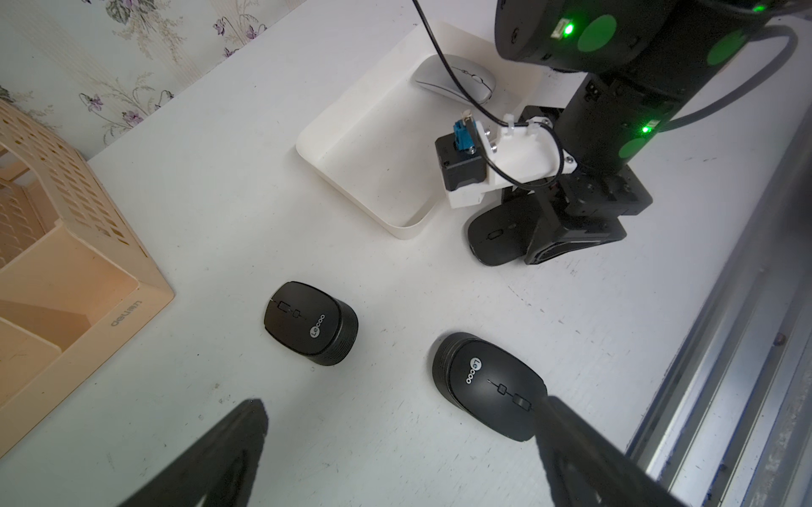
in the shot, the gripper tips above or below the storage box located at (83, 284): Below
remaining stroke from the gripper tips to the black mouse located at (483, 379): 10 cm
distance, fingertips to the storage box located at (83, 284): 38 cm
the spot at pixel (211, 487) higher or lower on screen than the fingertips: Lower
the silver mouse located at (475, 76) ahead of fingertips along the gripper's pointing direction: 37 cm
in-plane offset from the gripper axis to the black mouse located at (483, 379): Right 7 cm, down 11 cm
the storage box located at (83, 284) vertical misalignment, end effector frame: Down 7 cm
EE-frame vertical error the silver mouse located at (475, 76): Up 11 cm
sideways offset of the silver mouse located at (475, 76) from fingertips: Right 10 cm
